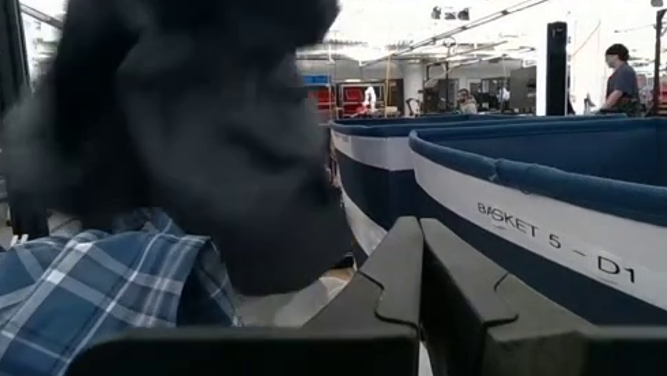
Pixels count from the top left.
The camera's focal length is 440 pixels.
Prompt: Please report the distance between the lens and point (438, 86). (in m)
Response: Approx. 5.015 metres

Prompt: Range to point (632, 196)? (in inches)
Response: Approx. 4.4 inches

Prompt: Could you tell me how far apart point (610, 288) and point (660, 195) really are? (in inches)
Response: Approx. 1.5 inches

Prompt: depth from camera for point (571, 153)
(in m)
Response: Approx. 0.378 metres

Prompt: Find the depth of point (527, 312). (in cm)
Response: Approx. 6.1 centimetres

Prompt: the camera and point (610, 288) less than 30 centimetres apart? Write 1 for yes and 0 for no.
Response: 1

